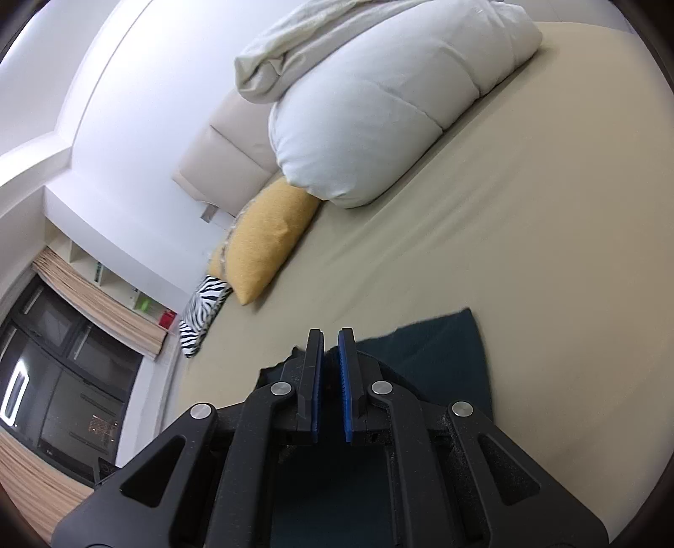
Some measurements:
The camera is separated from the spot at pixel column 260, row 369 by 45.6 cm.
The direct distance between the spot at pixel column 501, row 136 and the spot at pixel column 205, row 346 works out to 97.0 cm.
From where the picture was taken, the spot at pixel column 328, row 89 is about 34.5 cm away.
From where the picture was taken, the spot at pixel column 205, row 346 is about 79.9 cm away.
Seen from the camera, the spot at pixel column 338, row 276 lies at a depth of 44.2 cm.
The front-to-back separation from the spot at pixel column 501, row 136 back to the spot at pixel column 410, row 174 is 13.9 cm.
